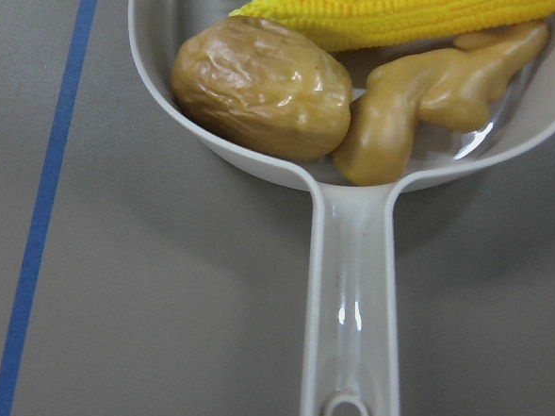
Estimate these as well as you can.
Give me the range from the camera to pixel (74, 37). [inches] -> 10.2 inches
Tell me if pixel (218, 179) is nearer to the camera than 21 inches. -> yep
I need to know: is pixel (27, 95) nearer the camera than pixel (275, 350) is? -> nope
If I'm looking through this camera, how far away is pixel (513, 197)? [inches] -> 9.1 inches
